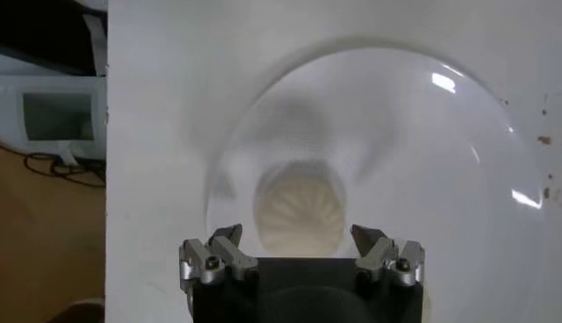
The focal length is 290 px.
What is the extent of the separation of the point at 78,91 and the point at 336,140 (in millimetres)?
762

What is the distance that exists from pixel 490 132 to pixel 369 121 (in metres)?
0.124

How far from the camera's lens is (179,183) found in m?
0.271

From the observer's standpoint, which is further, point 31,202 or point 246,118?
point 31,202

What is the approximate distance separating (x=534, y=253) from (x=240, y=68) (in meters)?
0.354

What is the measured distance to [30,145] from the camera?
0.750m

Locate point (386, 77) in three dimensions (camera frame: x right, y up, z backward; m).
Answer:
(0.098, 0.081, -0.273)

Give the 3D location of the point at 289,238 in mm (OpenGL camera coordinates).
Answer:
(5, -72, -273)

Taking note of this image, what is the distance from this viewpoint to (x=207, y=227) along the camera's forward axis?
26.0 cm

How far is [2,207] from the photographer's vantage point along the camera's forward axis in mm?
939

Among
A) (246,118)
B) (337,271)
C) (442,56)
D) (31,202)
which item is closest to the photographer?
(337,271)

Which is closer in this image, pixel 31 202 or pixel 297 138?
pixel 297 138

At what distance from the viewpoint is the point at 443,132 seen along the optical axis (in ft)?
0.941

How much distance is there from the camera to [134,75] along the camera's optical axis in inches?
10.64

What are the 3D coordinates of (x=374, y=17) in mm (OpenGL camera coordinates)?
(91, 147, -289)

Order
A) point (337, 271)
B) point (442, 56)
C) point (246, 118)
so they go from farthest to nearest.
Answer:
point (442, 56) → point (246, 118) → point (337, 271)

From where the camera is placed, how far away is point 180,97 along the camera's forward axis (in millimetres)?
273

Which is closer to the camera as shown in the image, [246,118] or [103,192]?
[246,118]

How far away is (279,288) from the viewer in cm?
14.0

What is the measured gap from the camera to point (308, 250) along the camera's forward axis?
0.904ft

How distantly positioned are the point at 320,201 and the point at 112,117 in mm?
211

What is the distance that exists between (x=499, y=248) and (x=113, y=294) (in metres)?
0.382

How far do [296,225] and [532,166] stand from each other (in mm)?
254
